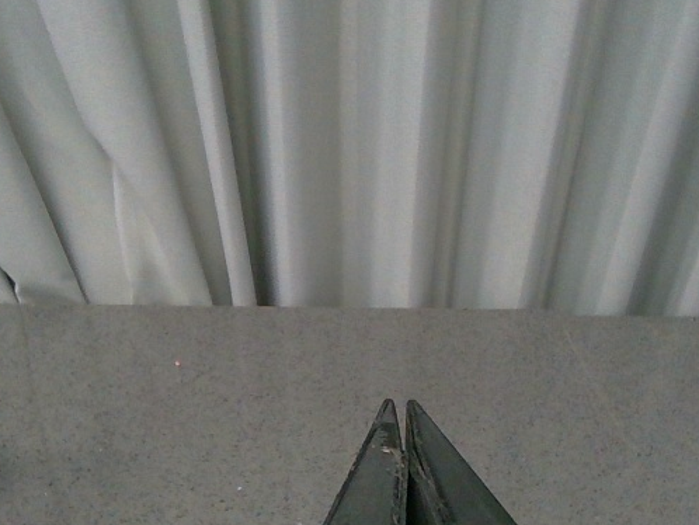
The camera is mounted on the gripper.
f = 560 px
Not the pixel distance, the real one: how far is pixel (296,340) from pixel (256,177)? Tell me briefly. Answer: Approximately 0.188 meters.
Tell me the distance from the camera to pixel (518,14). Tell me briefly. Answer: Roughly 0.544 meters.
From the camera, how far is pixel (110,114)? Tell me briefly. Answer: Depth: 0.538 meters.
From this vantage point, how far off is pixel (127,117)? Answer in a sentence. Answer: It's about 0.544 meters away.
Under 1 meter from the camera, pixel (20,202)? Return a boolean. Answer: True
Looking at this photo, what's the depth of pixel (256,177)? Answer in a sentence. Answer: It's about 0.633 meters away.
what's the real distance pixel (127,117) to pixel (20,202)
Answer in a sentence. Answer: They're about 0.165 meters apart.
